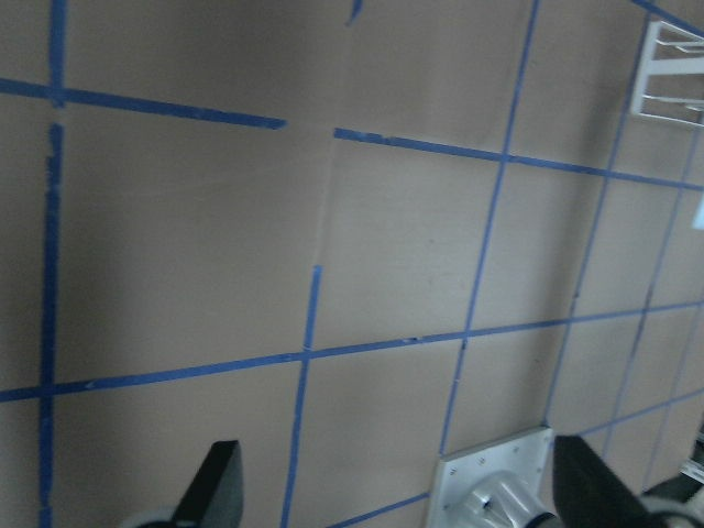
Prompt: Estimate the camera's range to pixel <490, 466>. A rough figure will do. Spell it out.
Response: Seventy-eight centimetres

Prompt: Can you tell how far pixel <73, 388> is from the camera? A rough figure will do. Spell it out.
Response: Forty-four centimetres

Prompt: How far is pixel <526, 395> located from pixel <73, 388>? A rough figure will do. Spell it out.
Response: Sixty-three centimetres

Prompt: ok so pixel <526, 395> and pixel <116, 343>, which one is further away from the camera in this shot
Response: Pixel <526, 395>

Prompt: What depth would a depth sensor at the camera report for pixel <317, 482>? A rough figure will do. Spell it out.
Response: Sixty-two centimetres

